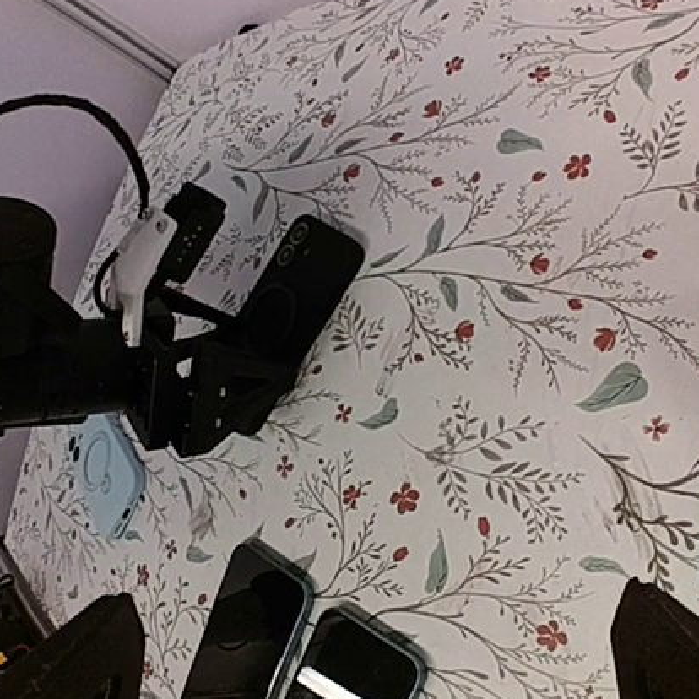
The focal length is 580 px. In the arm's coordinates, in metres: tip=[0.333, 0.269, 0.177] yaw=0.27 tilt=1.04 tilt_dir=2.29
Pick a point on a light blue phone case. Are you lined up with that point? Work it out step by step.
Light blue phone case: at (108, 470)
Where the gripper would land if it went straight down: (611, 591)
Offset right in the image ≈ -0.404 m
Offset up in the image ≈ 0.107 m
Image right, in the arm's axes = (cos(yaw), sin(yaw)) = (cos(0.27), sin(0.27)) = (0.964, 0.267)
Image up, in the arm's axes = (-sin(yaw), cos(yaw)) = (-0.267, 0.964)
Move = offset right × image right + offset up × image up = -0.404 × (0.964, 0.267) + 0.107 × (-0.267, 0.964) = (-0.418, -0.005) m
Target = tip + move = (0.333, 0.269) + (-0.418, -0.005) = (-0.085, 0.264) m
Distance to move = √((-0.418)² + (-0.005)²) = 0.418 m
Lined up (within 0.02 m)? 0.418 ≥ 0.02, so no
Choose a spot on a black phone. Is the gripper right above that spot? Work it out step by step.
Black phone: at (262, 601)
Where the gripper would land if it went straight down: (611, 591)
Offset right in the image ≈ -0.203 m
Offset up in the image ≈ 0.002 m
Image right, in the arm's axes = (cos(yaw), sin(yaw)) = (cos(0.27), sin(0.27)) = (0.964, 0.267)
Image up, in the arm's axes = (-sin(yaw), cos(yaw)) = (-0.267, 0.964)
Move = offset right × image right + offset up × image up = -0.203 × (0.964, 0.267) + 0.002 × (-0.267, 0.964) = (-0.196, -0.052) m
Target = tip + move = (0.333, 0.269) + (-0.196, -0.052) = (0.137, 0.217) m
Distance to move = √((-0.196)² + (-0.052)²) = 0.203 m
Lined up (within 0.02 m)? 0.203 ≥ 0.02, so no
